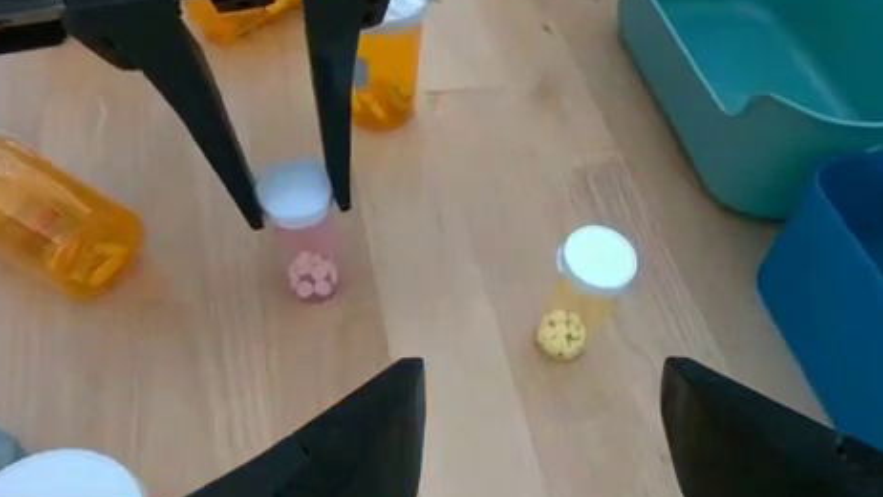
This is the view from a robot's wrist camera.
Getting the fingertips onto the white cap located at (65, 478) requires moving eleven centimetres left, four centimetres down and three centimetres forward.
The fingertips would come level with the pinkish bottle located at (295, 186) after a forward move of eleven centimetres.
Relative to where the gripper currently aims, the pinkish bottle located at (295, 186) lies eight centimetres left and one centimetre up.
